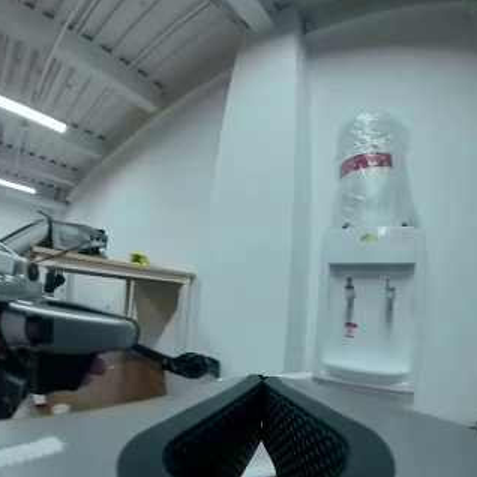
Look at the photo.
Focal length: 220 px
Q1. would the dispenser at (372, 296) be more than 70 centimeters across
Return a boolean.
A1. false

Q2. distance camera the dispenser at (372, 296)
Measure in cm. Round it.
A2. about 62 centimeters

